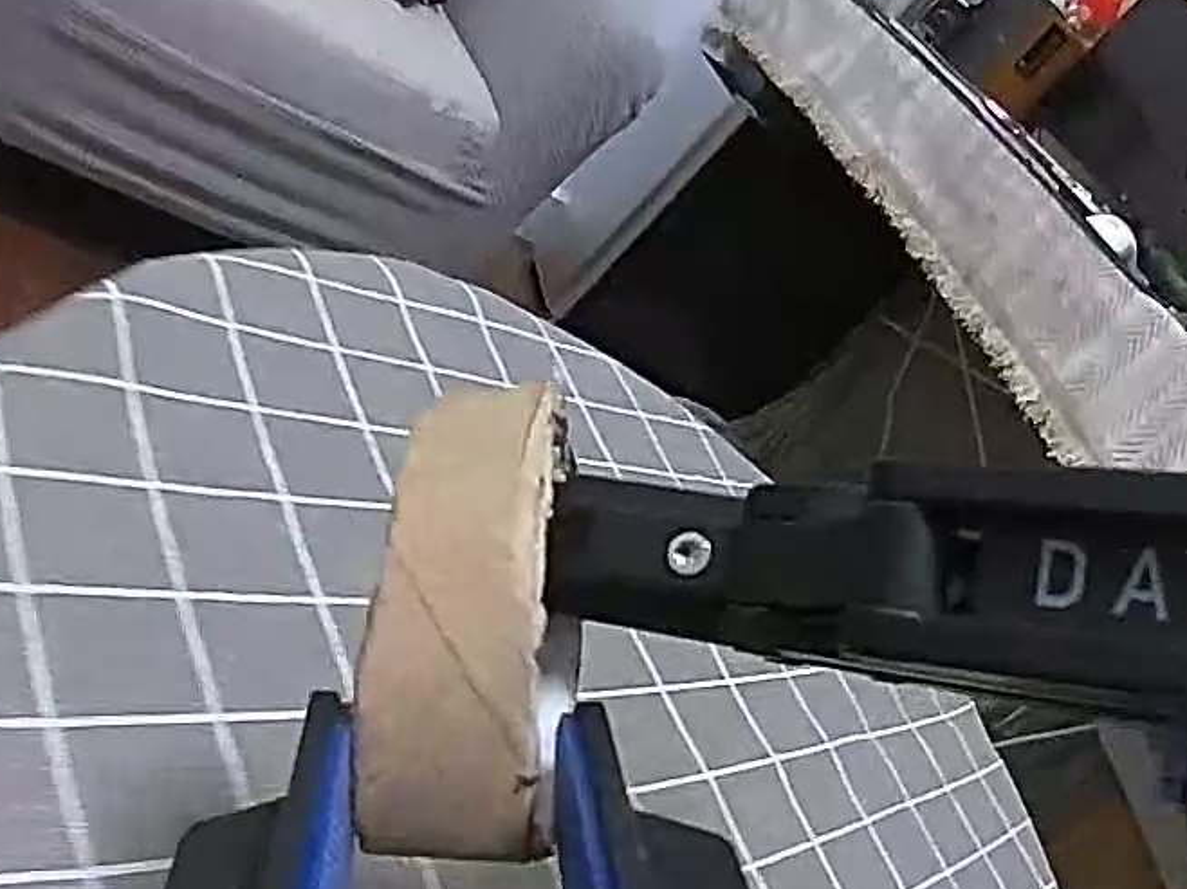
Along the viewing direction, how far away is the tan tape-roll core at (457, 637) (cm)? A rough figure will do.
11 cm
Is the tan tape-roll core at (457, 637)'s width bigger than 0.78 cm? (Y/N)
Y
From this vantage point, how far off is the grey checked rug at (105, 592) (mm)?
239 mm
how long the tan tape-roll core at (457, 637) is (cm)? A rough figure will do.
5 cm
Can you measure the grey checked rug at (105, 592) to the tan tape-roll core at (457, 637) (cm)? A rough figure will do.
15 cm
